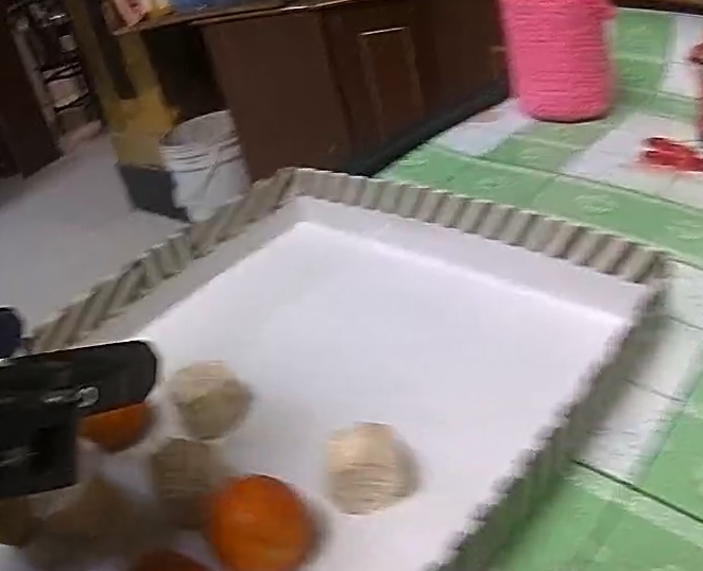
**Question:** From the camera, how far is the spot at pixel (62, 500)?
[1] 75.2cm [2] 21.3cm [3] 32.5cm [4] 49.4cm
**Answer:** [2] 21.3cm

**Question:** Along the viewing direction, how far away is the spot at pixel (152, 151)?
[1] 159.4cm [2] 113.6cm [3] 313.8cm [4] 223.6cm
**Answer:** [4] 223.6cm

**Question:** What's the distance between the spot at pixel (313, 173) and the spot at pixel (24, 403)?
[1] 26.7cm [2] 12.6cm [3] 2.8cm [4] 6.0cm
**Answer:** [1] 26.7cm

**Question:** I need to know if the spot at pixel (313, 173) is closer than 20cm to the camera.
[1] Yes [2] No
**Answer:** [2] No

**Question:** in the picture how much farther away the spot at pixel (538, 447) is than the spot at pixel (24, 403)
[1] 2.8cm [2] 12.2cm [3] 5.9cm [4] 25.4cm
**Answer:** [3] 5.9cm

